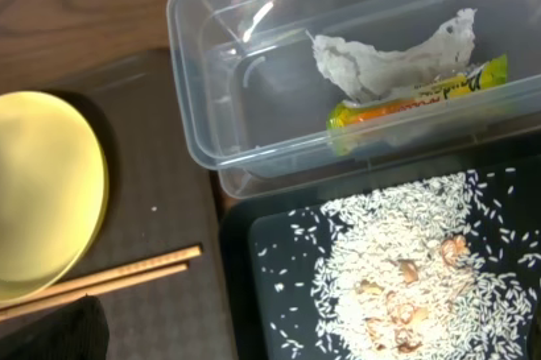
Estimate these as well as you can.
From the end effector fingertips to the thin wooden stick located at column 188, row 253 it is 27.9 centimetres.
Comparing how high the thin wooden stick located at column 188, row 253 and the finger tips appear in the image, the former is higher.
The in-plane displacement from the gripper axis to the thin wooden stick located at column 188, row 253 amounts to 10.3 centimetres to the left and 13.1 centimetres down.
